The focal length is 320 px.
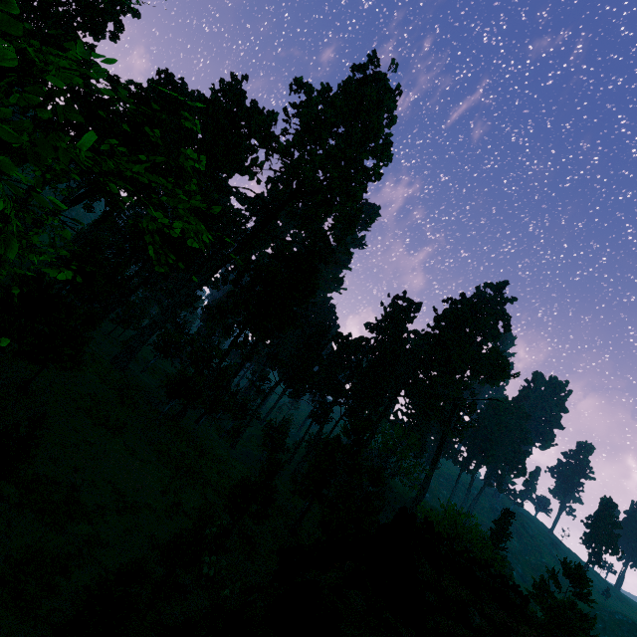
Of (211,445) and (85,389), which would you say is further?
(211,445)

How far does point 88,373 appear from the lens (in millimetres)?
27719

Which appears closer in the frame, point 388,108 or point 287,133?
point 287,133

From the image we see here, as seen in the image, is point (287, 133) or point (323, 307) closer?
point (287, 133)

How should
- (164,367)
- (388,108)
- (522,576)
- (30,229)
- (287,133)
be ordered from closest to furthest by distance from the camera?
(30,229) → (287,133) → (388,108) → (164,367) → (522,576)

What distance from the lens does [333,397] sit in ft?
167

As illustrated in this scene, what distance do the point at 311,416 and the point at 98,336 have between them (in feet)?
108

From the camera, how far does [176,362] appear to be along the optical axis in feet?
237

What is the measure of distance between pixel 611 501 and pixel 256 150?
11220 centimetres

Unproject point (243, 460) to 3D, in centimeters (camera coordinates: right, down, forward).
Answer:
(-974, 1838, 4128)

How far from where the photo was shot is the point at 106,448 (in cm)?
2056

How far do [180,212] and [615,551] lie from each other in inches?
4399

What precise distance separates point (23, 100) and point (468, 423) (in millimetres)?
58963

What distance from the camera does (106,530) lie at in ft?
46.6

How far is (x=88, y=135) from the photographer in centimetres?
227

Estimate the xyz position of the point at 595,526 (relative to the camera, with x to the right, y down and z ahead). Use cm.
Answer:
(6701, 5017, 7700)

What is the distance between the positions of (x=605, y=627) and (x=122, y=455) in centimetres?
10273

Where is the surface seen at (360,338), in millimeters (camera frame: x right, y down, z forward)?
(7508, 3622, 56531)

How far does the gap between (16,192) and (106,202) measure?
4756cm

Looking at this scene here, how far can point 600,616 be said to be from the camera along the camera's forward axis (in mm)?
69312

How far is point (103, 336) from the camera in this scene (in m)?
43.5

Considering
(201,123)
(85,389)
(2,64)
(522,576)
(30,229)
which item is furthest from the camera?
(522,576)

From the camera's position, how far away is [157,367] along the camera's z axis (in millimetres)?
53125
